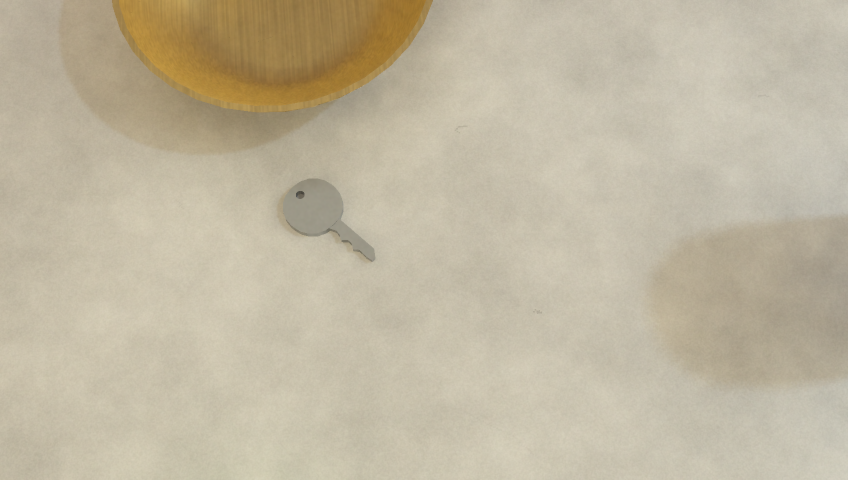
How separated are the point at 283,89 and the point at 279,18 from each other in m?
0.042

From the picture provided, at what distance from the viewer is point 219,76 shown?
0.480m

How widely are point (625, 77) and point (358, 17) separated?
130mm

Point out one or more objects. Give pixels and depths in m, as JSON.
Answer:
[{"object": "key", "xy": [321, 214], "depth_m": 0.461}]

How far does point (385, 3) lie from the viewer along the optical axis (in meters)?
0.493

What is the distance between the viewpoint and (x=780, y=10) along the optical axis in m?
0.503

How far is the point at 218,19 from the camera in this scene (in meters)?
0.498

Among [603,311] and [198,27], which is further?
[198,27]

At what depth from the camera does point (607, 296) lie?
450mm

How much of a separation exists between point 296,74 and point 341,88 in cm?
3.7

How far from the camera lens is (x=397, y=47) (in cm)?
46.0

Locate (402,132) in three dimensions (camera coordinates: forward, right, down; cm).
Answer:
(48.0, -1.0, -5.0)

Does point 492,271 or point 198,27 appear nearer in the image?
point 492,271

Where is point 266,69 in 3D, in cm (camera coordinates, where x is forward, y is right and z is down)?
(48.8, -7.4, -8.0)

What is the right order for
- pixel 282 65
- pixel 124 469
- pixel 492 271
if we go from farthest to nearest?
1. pixel 282 65
2. pixel 492 271
3. pixel 124 469

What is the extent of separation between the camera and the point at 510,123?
48.1cm

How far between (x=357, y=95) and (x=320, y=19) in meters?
0.043

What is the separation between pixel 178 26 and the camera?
488 mm
